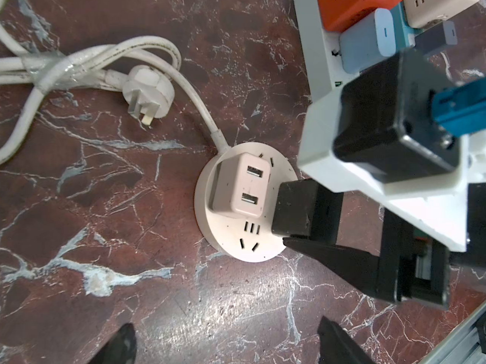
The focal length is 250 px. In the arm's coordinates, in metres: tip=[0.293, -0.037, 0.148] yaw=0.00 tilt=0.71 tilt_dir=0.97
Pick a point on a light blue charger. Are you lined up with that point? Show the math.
Light blue charger: at (370, 42)
Spot straight below the gripper: (160, 269)
Error right in the image ≈ 0.185 m
Error up in the image ≈ 0.200 m
Image right, in the arm's axes = (cos(yaw), sin(yaw)) = (cos(0.00), sin(0.00)) = (1.000, 0.000)
Image up, in the arm's axes = (-sin(yaw), cos(yaw)) = (0.000, 1.000)
Move = error right × image right + error up × image up = 0.185 × (1.000, 0.000) + 0.200 × (0.000, 1.000) = (0.185, 0.200) m
New position = tip + move = (0.293, -0.037) + (0.185, 0.200) = (0.478, 0.163) m
Distance to move = √(0.185² + 0.200²) = 0.272 m
Lined up (within 0.02 m)? 0.272 ≥ 0.02, so no
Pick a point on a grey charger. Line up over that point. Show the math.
Grey charger: at (438, 38)
Spot straight below the gripper: (160, 269)
Error right in the image ≈ 0.330 m
Error up in the image ≈ 0.251 m
Image right, in the arm's axes = (cos(yaw), sin(yaw)) = (cos(0.00), sin(0.00)) = (1.000, 0.000)
Image up, in the arm's axes = (-sin(yaw), cos(yaw)) = (0.000, 1.000)
Move = error right × image right + error up × image up = 0.330 × (1.000, 0.000) + 0.251 × (0.000, 1.000) = (0.330, 0.251) m
New position = tip + move = (0.293, -0.037) + (0.330, 0.251) = (0.623, 0.214) m
Distance to move = √(0.330² + 0.251²) = 0.415 m
Lined up before the move (within 0.02 m)? 0.415 ≥ 0.02, so no
